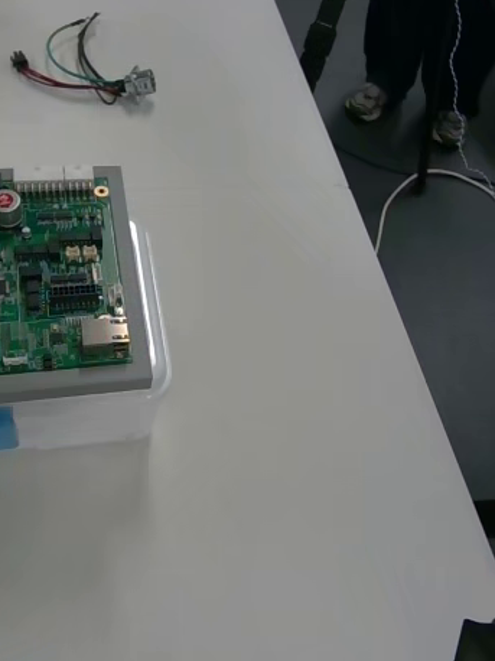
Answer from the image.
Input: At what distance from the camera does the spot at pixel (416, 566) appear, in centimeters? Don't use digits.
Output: Forty-three centimetres.
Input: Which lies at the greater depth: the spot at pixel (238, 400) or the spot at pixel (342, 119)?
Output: The spot at pixel (342, 119).
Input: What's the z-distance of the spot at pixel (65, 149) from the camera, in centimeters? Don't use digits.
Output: Fifty-eight centimetres.
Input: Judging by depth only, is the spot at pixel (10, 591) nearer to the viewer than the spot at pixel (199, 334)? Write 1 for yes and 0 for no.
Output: 1
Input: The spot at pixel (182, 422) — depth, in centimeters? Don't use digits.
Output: Forty-five centimetres.
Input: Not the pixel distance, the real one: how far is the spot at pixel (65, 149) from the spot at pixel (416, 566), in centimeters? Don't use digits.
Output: Fifty-one centimetres.
